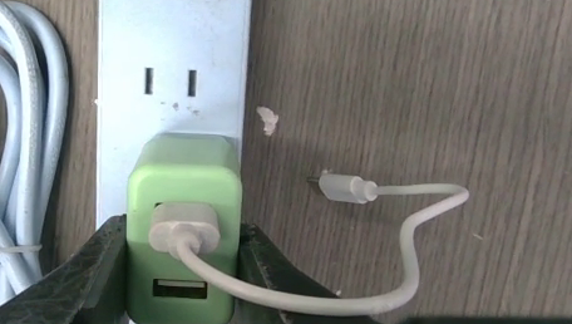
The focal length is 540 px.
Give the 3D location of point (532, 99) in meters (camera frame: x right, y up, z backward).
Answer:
(0.079, 0.020, -0.192)

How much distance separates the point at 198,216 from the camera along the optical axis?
0.114 metres

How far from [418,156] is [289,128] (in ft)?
0.147

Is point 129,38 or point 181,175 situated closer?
point 181,175

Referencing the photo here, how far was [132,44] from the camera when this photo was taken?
0.495 feet

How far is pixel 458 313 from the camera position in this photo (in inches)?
8.01

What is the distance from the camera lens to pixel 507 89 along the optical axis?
19.2cm

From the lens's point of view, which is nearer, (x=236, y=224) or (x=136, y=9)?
(x=236, y=224)

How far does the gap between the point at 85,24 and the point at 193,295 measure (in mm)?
117

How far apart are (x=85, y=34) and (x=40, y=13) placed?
0.018 metres

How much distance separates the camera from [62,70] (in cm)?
18.5

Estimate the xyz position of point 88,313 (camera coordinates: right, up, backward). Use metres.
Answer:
(-0.032, -0.024, -0.083)

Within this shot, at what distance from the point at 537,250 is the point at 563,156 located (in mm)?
33

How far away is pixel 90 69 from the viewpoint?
0.192 metres

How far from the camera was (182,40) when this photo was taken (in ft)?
0.499

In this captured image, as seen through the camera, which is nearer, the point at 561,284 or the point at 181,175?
the point at 181,175

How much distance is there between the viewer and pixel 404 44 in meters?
0.190

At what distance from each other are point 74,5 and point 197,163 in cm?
10.6

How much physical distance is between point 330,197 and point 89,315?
0.116 metres

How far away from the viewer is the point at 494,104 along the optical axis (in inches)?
7.57

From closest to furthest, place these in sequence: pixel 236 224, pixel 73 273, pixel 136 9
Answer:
pixel 73 273 < pixel 236 224 < pixel 136 9

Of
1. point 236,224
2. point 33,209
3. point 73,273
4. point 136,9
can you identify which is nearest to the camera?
point 73,273

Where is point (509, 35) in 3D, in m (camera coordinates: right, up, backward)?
(0.071, 0.041, -0.189)
